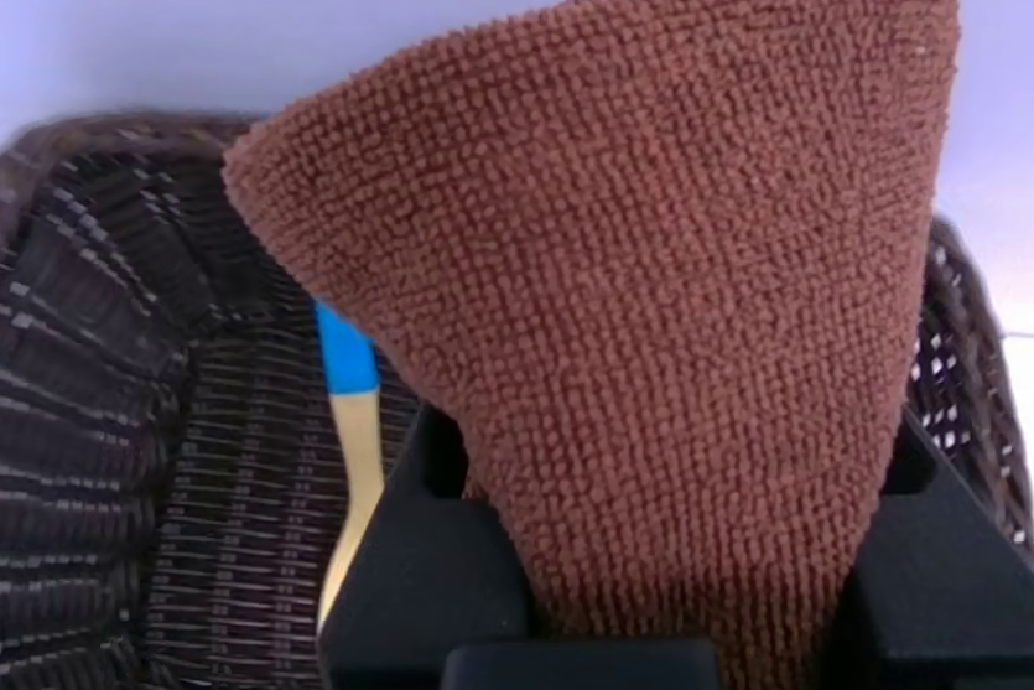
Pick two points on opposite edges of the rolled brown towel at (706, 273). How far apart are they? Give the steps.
Actual size ≈ 5.8 cm
Edges: (468, 456), (951, 87)
Size in pixels = √((951 - 468)² + (456 - 87)²) = 608 px
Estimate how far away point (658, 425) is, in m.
0.07
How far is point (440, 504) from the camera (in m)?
0.08
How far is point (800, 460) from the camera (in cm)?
7.2
